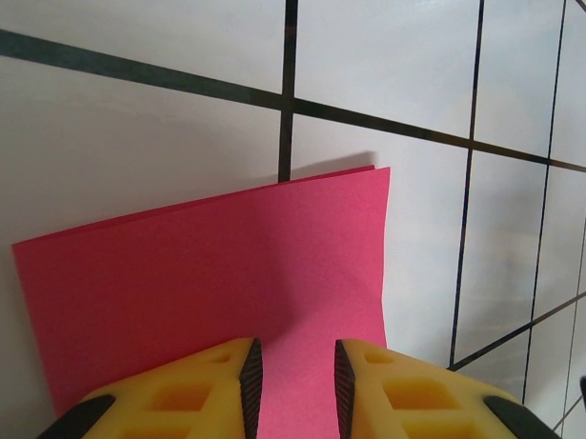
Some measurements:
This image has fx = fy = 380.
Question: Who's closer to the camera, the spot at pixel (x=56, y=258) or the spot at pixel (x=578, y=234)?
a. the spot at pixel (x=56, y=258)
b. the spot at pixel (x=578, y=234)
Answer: a.

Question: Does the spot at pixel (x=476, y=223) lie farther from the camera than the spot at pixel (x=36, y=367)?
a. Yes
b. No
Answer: a.

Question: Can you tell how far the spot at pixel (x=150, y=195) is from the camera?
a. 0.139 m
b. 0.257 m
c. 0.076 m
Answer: c.

